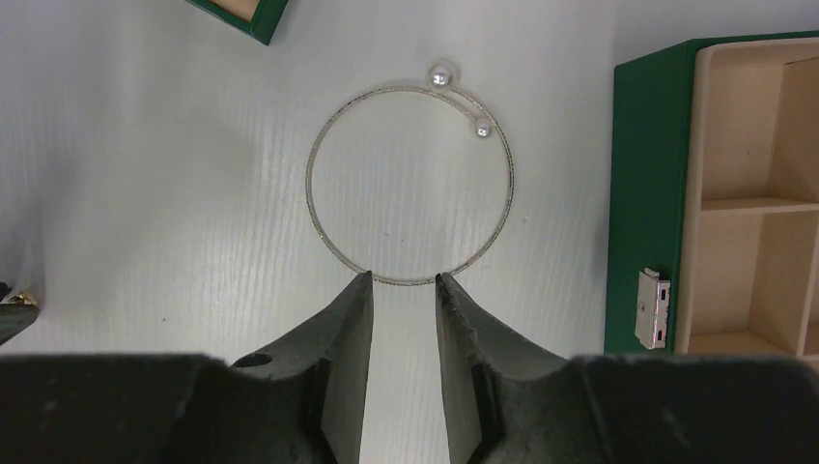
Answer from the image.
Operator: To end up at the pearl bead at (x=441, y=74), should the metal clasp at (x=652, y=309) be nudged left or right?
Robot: left
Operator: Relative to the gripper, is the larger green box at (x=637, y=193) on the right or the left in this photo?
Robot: right
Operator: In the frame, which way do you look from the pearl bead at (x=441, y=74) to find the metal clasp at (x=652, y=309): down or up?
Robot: down
